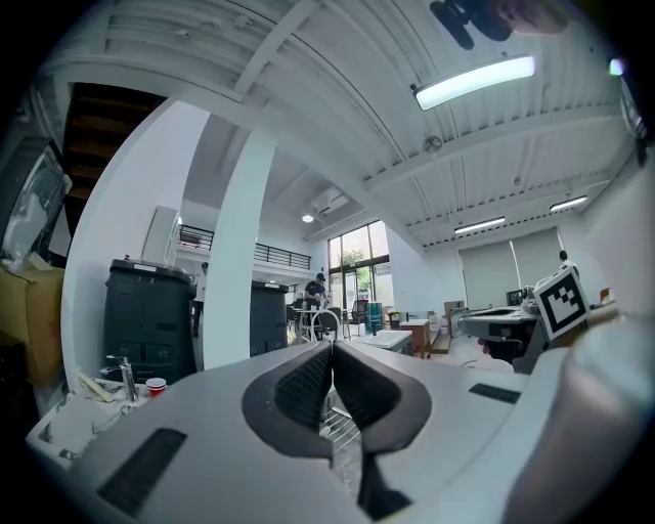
Q: The point at (284,339) — depth? [metres]
A: 1.16 meters
Q: distance camera the point at (462,235)
[metres]
A: 3.88 meters
Q: Range to the point at (280,180)? [metres]
A: 5.79 meters
Q: What's the range from the camera to the point at (312,302)? [metres]
A: 3.24 meters
Q: What's the difference between how far the point at (340,253) is and how far the point at (361,189) is from the camera? [metres]
A: 5.63 meters
Q: how far away is the point at (422,242) from the camera in this shot
[metres]
A: 4.41 meters
Q: The point at (312,302) from the point at (284,339), distance? [metres]
A: 2.09 meters
